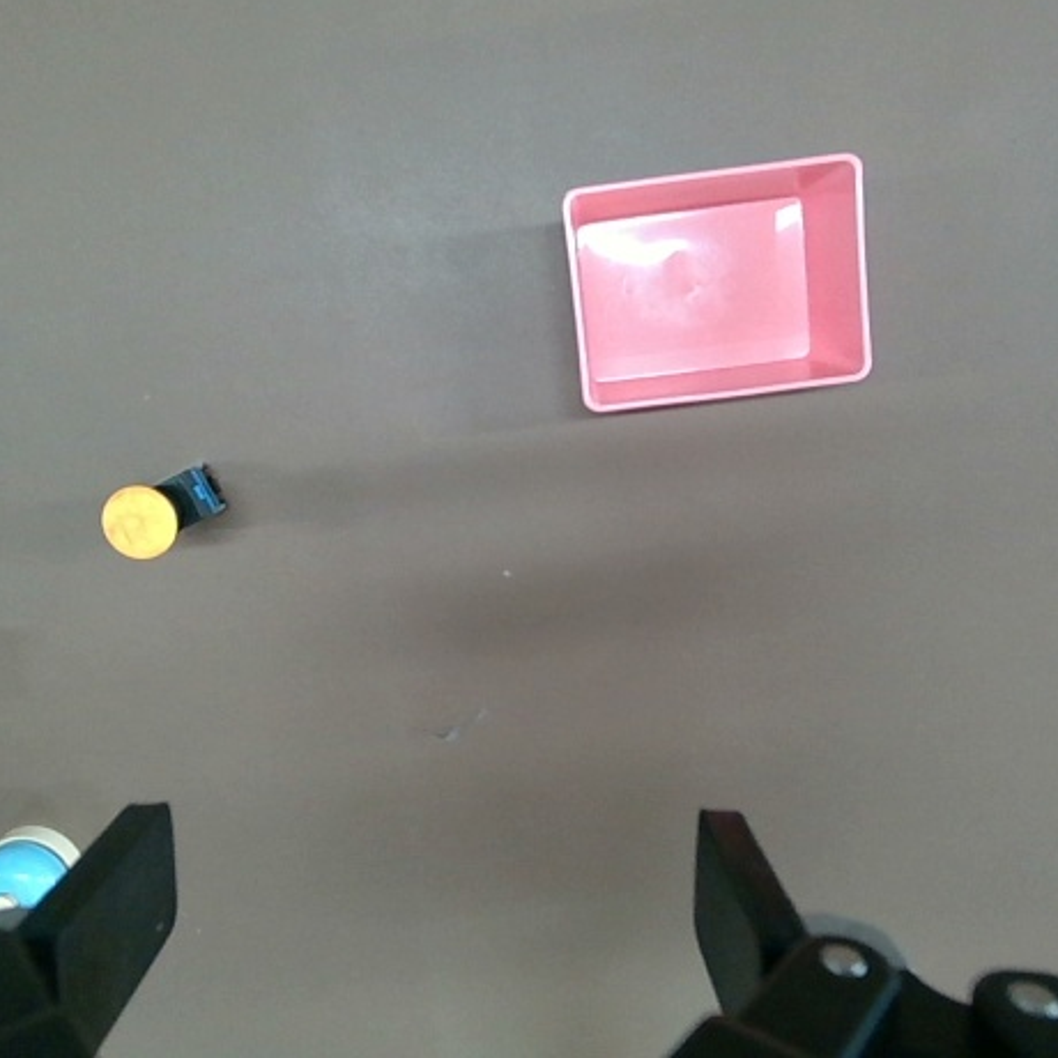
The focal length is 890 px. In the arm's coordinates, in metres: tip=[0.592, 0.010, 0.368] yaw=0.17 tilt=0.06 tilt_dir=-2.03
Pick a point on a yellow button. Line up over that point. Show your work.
Yellow button: pixel (139, 520)
Going straight down, the gripper lands at: (501, 505)
Offset right in the image ≈ -0.185 m
Offset up in the image ≈ 0.006 m
Image right, in the arm's axes = (cos(yaw), sin(yaw)) = (cos(0.17), sin(0.17)) = (0.986, 0.169)
Image up, in the arm's axes = (-sin(yaw), cos(yaw)) = (-0.169, 0.986)
Move = offset right × image right + offset up × image up = -0.185 × (0.986, 0.169) + 0.006 × (-0.169, 0.986) = (-0.183, -0.025) m
New position = tip + move = (0.592, 0.010) + (-0.183, -0.025) = (0.409, -0.015) m
Length of the move = √((-0.183)² + (-0.025)²) = 0.185 m
Lined up to begin with (within 0.02 m)? 0.185 ≥ 0.02, so no
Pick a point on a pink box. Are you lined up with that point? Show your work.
Pink box: pixel (716, 180)
Going straight down, the gripper lands at: (501, 505)
Offset right in the image ≈ 0.111 m
Offset up in the image ≈ 0.172 m
Image right, in the arm's axes = (cos(yaw), sin(yaw)) = (cos(0.17), sin(0.17)) = (0.986, 0.169)
Image up, in the arm's axes = (-sin(yaw), cos(yaw)) = (-0.169, 0.986)
Move = offset right × image right + offset up × image up = 0.111 × (0.986, 0.169) + 0.172 × (-0.169, 0.986) = (0.080, 0.188) m
New position = tip + move = (0.592, 0.010) + (0.080, 0.188) = (0.672, 0.198) m
Length of the move = √(0.080² + 0.188²) = 0.204 m
Lined up (within 0.02 m)? 0.204 ≥ 0.02, so no
